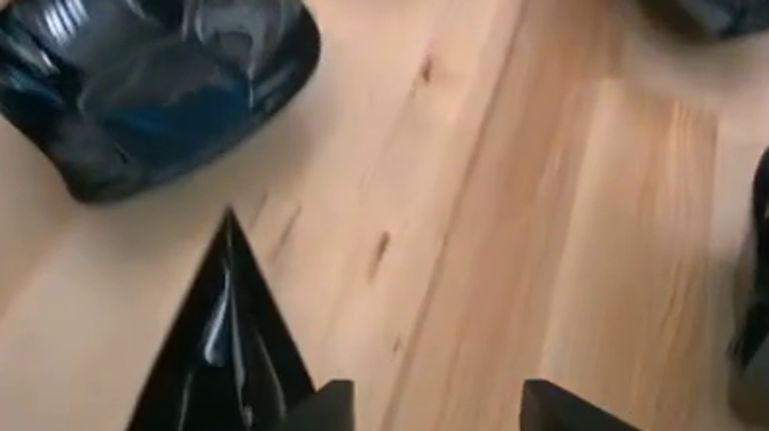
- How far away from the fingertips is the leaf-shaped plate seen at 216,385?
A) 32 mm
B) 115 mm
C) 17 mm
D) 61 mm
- D) 61 mm
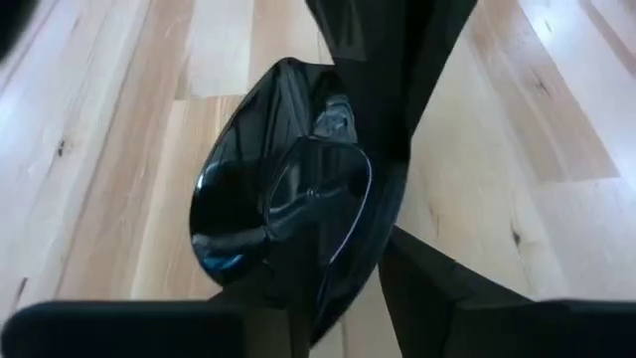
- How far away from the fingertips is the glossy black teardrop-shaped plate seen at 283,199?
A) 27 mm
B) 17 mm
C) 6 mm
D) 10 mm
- A) 27 mm
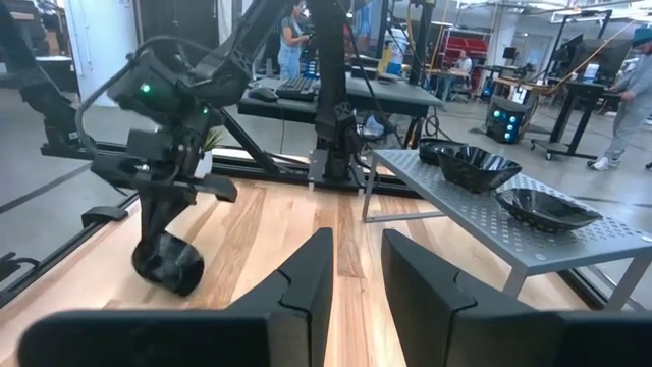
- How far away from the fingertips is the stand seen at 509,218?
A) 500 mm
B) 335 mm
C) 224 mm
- B) 335 mm
